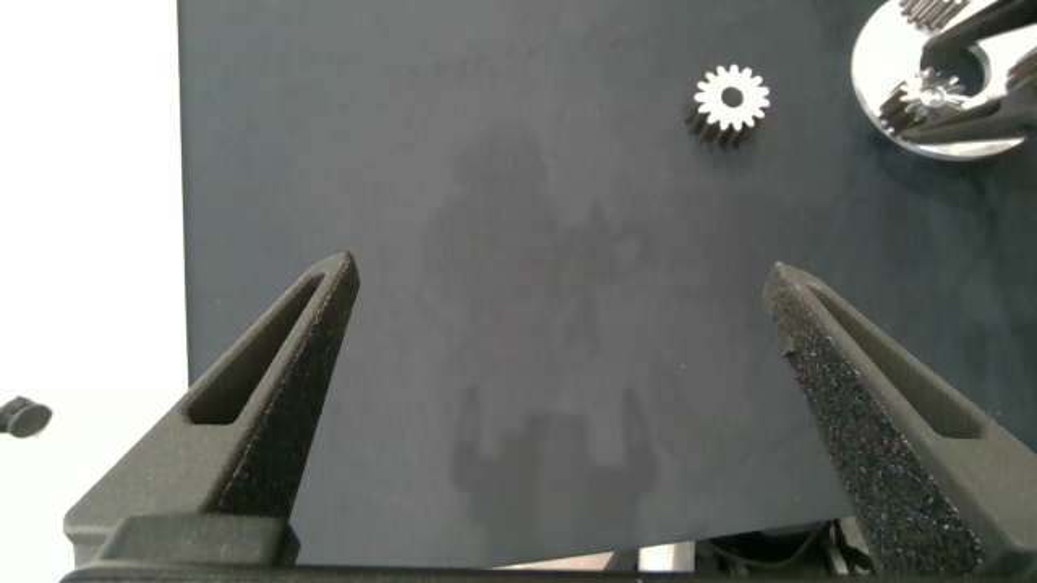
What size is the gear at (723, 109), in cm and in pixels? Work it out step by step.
Actual size ~ 5.5 cm
Edge pixels: (700, 137), (753, 74)
Apparent size = sqrt((753 - 700)**2 + (137 - 74)**2) = 82 px
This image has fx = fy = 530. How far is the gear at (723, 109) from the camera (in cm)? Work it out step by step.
Distance from the camera = focal length * actual size / apparent size = 530 * 5.5 / 82 = 35.5 cm
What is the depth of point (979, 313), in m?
0.358
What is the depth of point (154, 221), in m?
0.401
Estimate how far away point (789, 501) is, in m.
0.343
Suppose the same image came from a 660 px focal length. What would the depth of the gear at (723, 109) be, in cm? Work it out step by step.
Distance from the camera = focal length * actual size / apparent size = 660 * 5.5 / 82 = 44.3 cm
